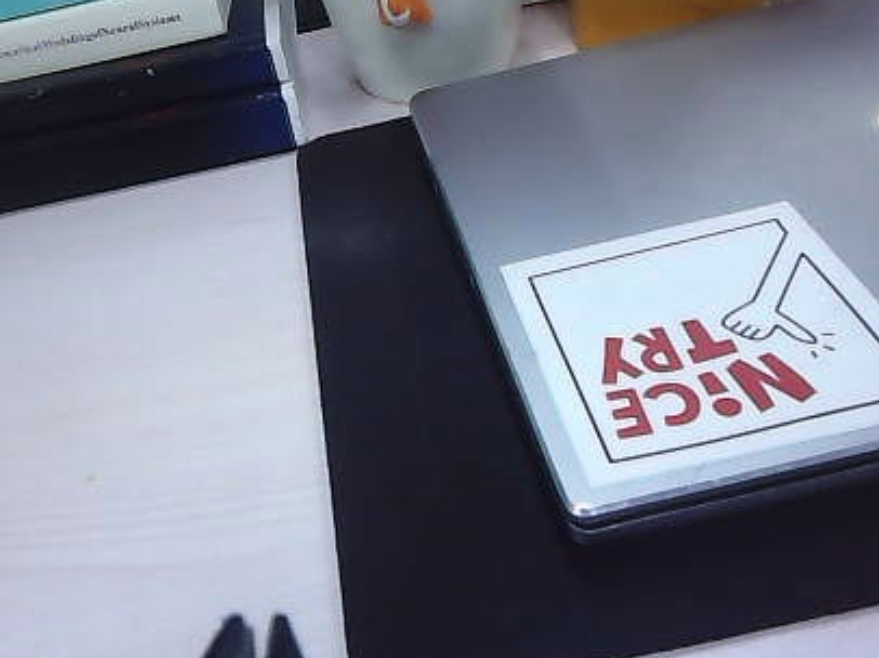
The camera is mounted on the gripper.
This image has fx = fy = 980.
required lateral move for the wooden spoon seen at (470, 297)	Not found
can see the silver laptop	Yep
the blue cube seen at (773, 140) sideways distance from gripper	Can't see any blue cube
